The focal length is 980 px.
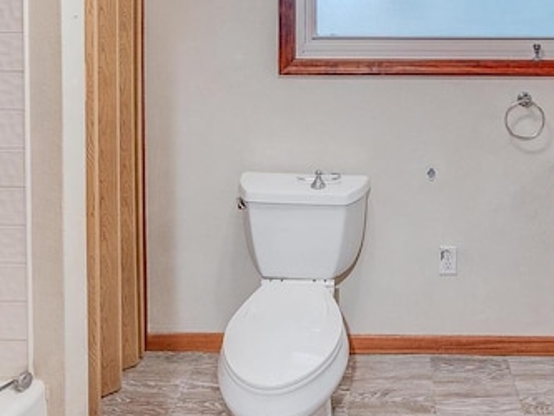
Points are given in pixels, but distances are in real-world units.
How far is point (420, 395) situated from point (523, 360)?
0.54 meters

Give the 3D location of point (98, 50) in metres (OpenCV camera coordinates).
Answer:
(-0.58, -0.52, 3.29)

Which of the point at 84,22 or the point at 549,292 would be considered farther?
the point at 549,292

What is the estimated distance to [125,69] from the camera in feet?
11.9

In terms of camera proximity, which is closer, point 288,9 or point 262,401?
point 262,401

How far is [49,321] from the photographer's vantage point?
274cm

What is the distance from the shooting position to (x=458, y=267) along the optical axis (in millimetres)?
3803

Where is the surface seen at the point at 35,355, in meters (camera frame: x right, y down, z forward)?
(-0.66, 0.40, 2.76)

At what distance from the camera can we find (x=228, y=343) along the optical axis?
276cm

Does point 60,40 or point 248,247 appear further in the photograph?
point 248,247

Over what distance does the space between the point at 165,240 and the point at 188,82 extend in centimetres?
63

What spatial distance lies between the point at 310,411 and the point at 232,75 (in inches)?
62.5

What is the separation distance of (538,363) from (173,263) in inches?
58.1

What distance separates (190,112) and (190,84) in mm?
108

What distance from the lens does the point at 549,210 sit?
12.2ft

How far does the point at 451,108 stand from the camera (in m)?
3.71

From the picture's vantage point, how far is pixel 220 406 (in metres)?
3.43

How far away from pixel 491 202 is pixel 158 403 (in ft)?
4.76

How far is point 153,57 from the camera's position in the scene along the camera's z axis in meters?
3.80

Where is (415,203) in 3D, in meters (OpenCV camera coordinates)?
(0.54, -0.02, 3.78)

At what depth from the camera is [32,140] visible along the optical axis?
2.67 meters
